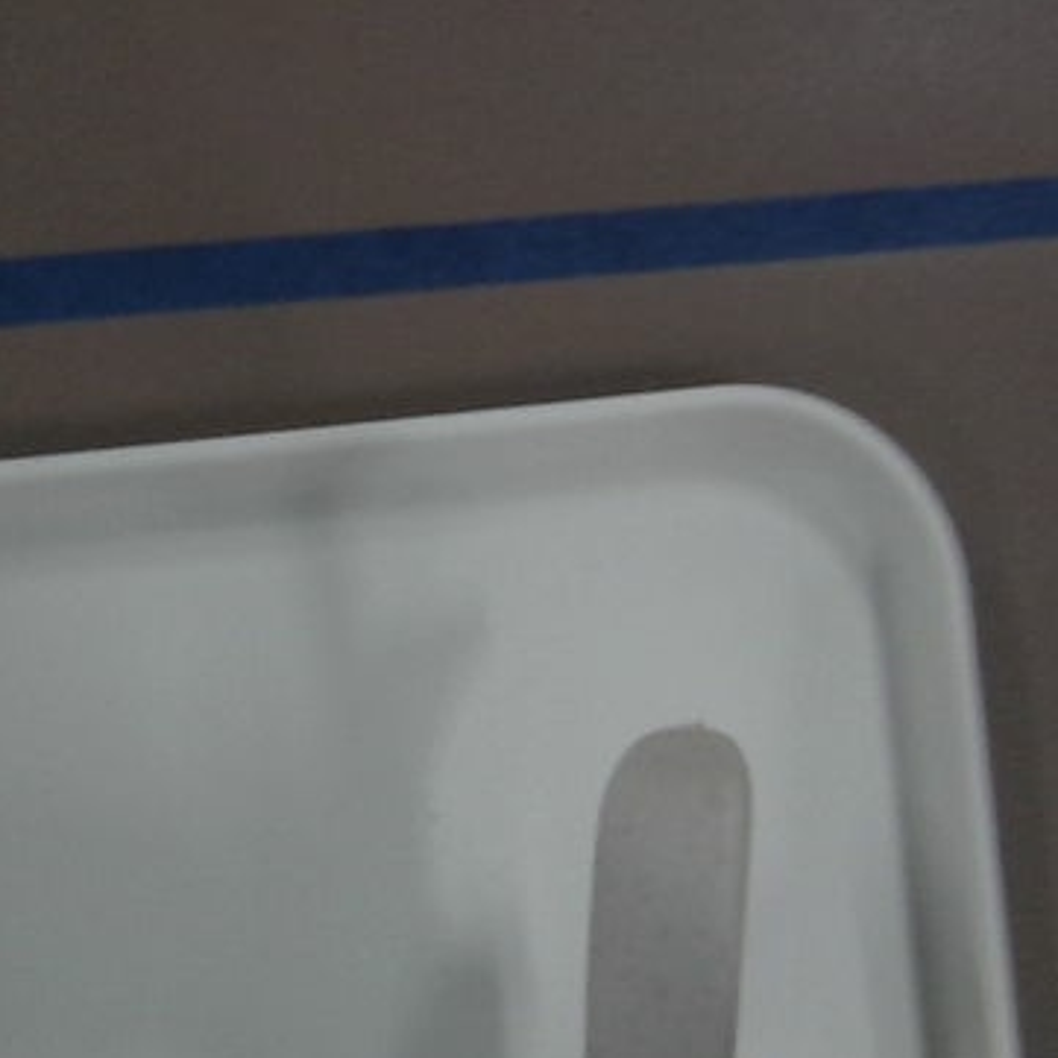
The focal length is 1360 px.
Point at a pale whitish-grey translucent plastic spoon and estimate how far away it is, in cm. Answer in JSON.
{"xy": [678, 801], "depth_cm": 11.0}
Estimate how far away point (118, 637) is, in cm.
19.3
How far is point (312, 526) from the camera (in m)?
0.197
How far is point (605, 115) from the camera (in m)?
0.210
